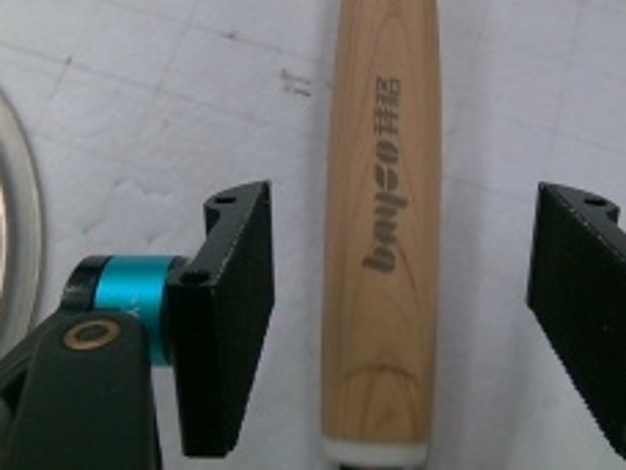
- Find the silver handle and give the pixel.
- The camera can't see the silver handle from here.
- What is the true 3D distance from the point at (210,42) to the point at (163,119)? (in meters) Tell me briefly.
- I'd say 0.023 m.
